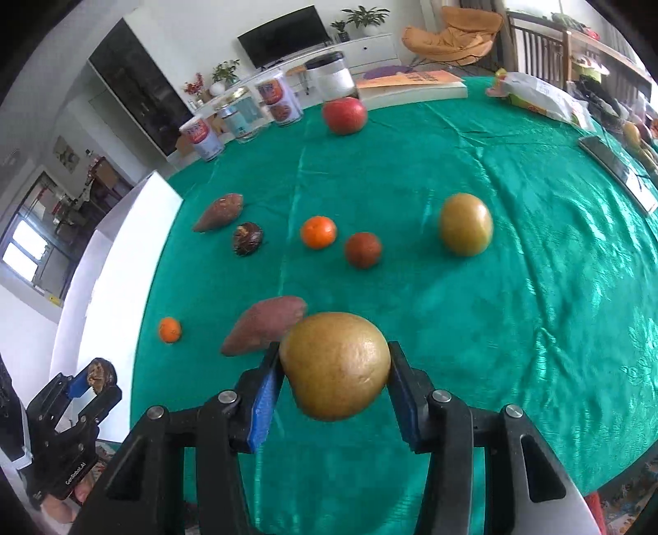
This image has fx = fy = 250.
Measured in 3D, the distance from pixel column 157, row 355 to pixel column 471, row 182 is 0.44m.
Seen from the camera, pixel column 471, row 182 lies at a depth of 0.23m.
The nearer to the camera, of pixel column 157, row 355 and pixel column 398, row 489, is pixel column 398, row 489.
From the viewpoint of this photo, pixel column 480, row 256 is 0.19m away.
The range from the camera to pixel column 355, row 66 is 1.85m.
